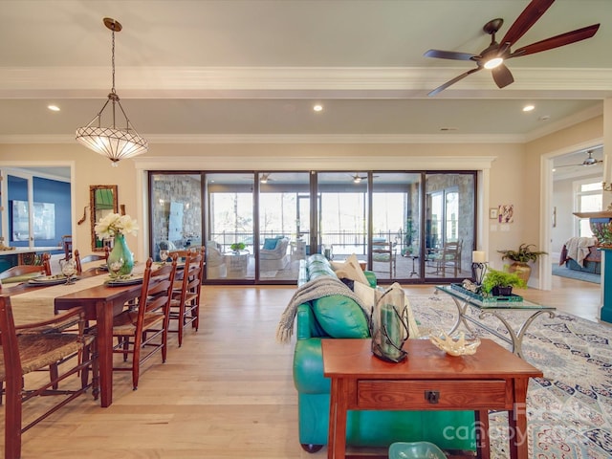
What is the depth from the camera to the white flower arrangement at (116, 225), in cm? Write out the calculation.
Edge pixels: (94, 229), (136, 222)
Actual size across the line of sight ≈ 36.3 cm
Size in pixels = sqrt((136 - 94)^2 + (229 - 222)^2) = 43 px
Focal length ≈ 260 px
Distance = focal length * actual size / size in pixels = 260 * 36.3 / 43 = 219.5 cm
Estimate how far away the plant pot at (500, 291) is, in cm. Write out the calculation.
Edge pixels: (491, 291), (512, 291)
Actual size across the line of sight ≈ 19.5 cm
Size in pixels = 512 - 491 = 21 px
Distance = focal length * actual size / size in pixels = 260 * 19.5 / 21 = 241.4 cm
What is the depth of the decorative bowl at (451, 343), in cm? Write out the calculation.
Edge pixels: (432, 343), (479, 338)
Actual size across the line of sight ≈ 21.4 cm
Size in pixels = sqrt((479 - 432)^2 + (343 - 338)^2) = 47 px
Distance = focal length * actual size / size in pixels = 260 * 21.4 / 47 = 118.4 cm
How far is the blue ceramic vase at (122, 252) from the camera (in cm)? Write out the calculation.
Edge pixels: (120, 233), (120, 276)
Actual size across the line of sight ≈ 36.8 cm
Size in pixels = 276 - 233 = 43 px
Distance = focal length * actual size / size in pixels = 260 * 36.8 / 43 = 222.5 cm
